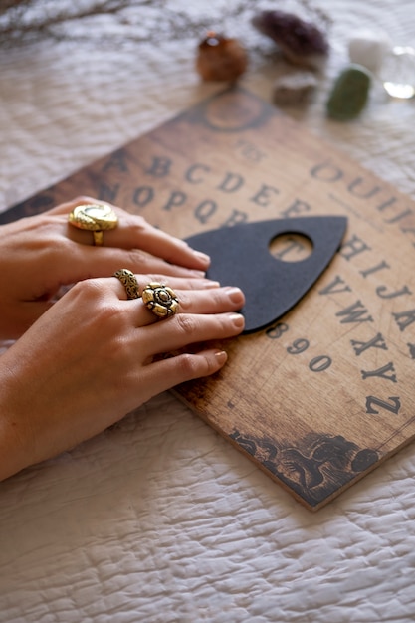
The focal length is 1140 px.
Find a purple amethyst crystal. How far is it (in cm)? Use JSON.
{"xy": [292, 35], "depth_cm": 83.7}
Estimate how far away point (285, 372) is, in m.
0.66
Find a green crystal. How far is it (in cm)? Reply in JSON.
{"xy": [349, 93], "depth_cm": 80.6}
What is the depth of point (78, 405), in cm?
61.6
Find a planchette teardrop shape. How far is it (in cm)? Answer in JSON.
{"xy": [265, 268], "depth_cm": 70.5}
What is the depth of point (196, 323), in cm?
64.9
